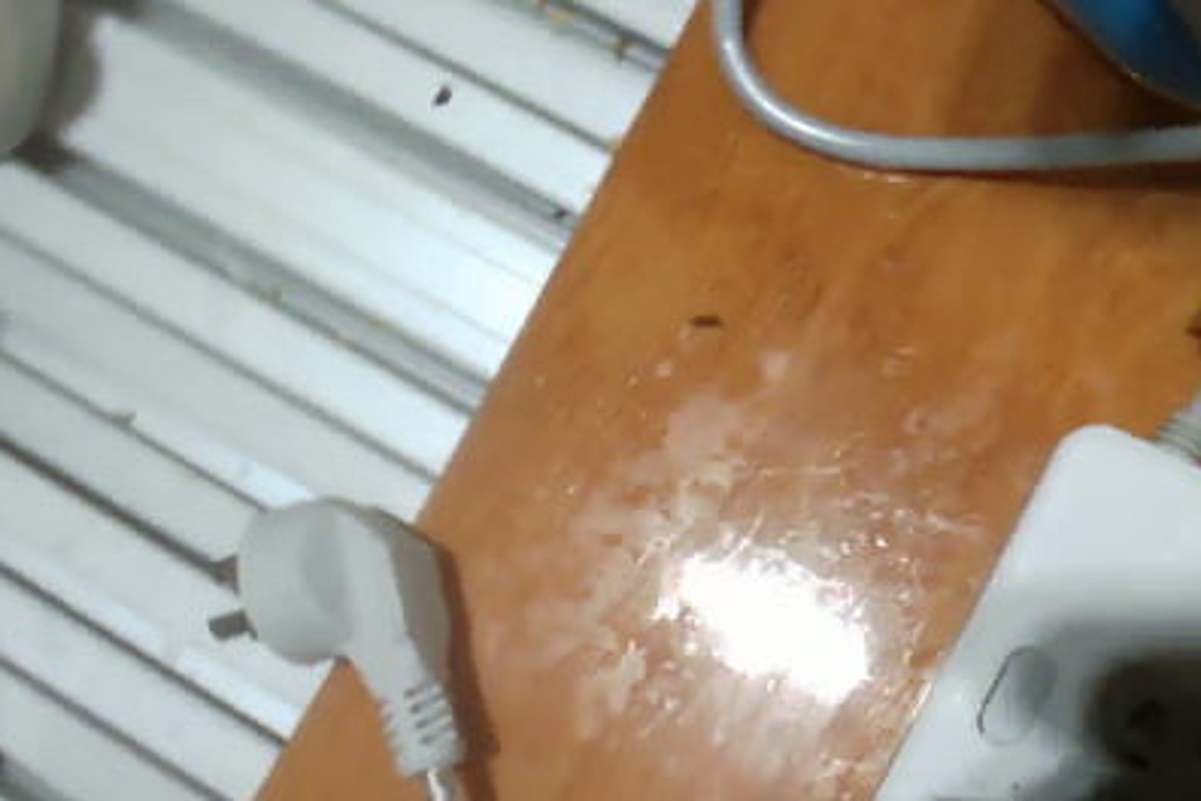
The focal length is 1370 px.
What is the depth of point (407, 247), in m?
0.331
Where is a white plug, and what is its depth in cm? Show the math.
Pixel: (341, 587)
Edge pixels: (246, 530), (447, 681)
Apparent size = sqrt((447 - 246)**2 + (681 - 530)**2) = 251 px
Real size ~ 5.4 cm
Depth = focal length * real size / apparent size = 1370 * 5.4 / 251 = 29.5 cm
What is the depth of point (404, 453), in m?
0.327
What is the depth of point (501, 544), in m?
0.320
